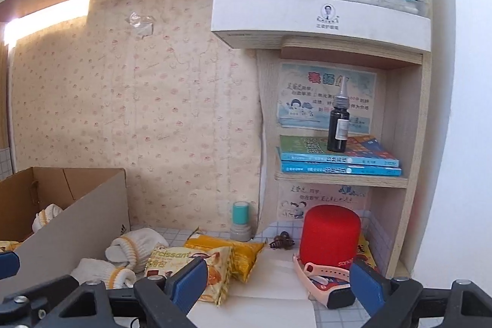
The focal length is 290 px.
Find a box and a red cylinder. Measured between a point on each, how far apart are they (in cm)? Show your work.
Box: at (92, 197), depth: about 31.6 cm
Red cylinder: at (331, 228), depth: about 34.5 cm
Gap across the image: about 31.3 cm
Depth gap = 34.5 - 31.6 = 2.9 cm
Distance = sqrt(gap across the image^2 + depth gap^2) = sqrt(31.3^2 + 2.9^2) = 31.4 cm
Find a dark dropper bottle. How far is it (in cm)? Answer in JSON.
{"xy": [339, 117], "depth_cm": 32.5}
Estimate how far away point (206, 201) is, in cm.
47.9
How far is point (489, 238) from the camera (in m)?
0.248
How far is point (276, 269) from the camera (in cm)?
39.5
